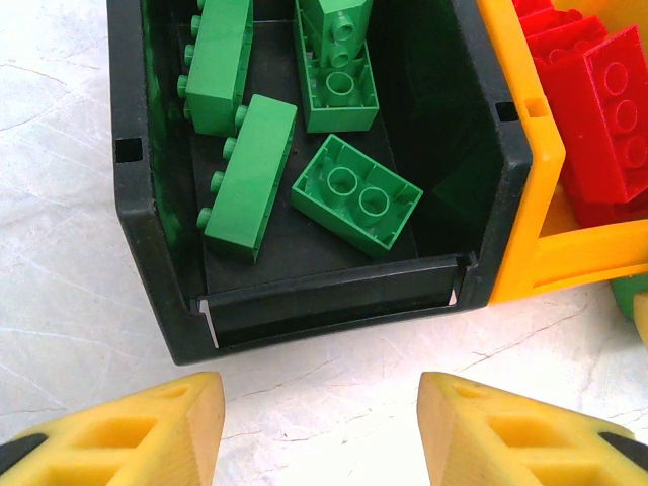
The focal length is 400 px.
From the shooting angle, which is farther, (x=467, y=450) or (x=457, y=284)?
(x=457, y=284)

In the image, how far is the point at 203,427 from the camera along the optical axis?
0.255ft

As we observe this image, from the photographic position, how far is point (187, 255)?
0.449 ft

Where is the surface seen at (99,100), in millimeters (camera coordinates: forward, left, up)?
(189, 105, 69)

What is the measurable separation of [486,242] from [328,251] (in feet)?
0.232

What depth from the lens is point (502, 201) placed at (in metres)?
0.128

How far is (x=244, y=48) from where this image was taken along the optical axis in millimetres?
177

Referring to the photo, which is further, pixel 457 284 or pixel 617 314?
pixel 617 314

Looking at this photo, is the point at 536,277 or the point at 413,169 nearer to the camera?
the point at 536,277

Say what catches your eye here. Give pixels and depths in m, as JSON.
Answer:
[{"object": "black bin", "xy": [324, 309], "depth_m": 0.142}]

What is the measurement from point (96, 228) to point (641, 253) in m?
0.236

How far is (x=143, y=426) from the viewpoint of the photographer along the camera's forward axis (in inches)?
2.73

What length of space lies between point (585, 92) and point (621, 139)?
0.029m

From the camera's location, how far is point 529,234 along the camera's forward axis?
0.456 ft

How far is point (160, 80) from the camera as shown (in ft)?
0.435

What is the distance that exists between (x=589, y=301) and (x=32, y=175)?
0.896 ft

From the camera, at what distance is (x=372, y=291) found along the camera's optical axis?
5.61 inches

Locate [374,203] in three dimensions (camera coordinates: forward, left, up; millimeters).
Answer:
(175, -25, 18)
